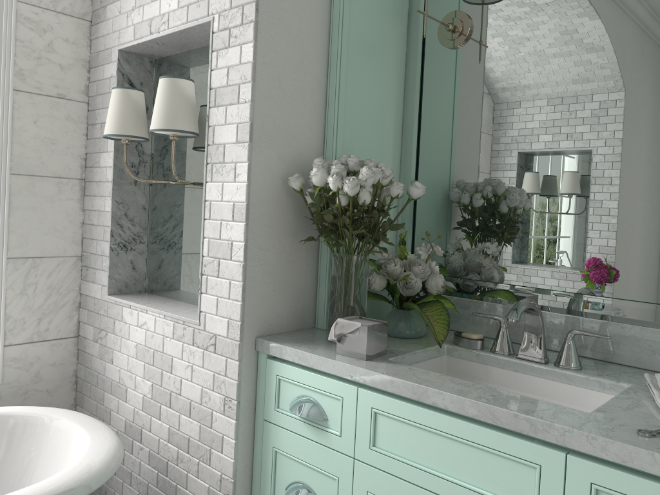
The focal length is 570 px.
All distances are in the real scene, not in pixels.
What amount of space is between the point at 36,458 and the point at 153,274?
0.86 m

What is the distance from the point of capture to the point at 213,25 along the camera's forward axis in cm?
205

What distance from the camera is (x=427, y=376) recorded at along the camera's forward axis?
5.23 ft

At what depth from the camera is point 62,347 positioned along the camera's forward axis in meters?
2.68

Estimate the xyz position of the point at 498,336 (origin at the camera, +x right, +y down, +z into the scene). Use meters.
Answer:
(0.57, 0.38, 1.92)

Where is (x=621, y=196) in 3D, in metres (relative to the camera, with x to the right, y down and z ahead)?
(0.95, -0.09, 1.86)

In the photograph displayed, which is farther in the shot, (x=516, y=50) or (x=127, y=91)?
(x=127, y=91)

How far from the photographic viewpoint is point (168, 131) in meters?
2.22

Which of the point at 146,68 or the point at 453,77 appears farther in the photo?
the point at 146,68

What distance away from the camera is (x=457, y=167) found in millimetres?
2270

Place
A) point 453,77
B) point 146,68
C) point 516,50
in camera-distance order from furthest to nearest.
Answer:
point 146,68, point 453,77, point 516,50

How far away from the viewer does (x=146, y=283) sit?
2.67 metres

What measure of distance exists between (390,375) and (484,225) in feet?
2.76

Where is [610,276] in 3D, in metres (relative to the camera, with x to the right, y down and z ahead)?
(0.92, 0.18, 1.88)

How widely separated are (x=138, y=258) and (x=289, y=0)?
1361mm

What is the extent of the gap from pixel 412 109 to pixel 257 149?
790 millimetres

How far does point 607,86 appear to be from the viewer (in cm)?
190

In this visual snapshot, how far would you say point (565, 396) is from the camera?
5.71 ft

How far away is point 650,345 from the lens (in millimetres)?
1783

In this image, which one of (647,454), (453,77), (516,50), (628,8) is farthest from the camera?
(453,77)

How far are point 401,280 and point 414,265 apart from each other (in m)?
0.10

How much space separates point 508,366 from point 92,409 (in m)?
1.88

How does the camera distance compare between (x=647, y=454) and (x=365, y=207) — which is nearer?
(x=647, y=454)
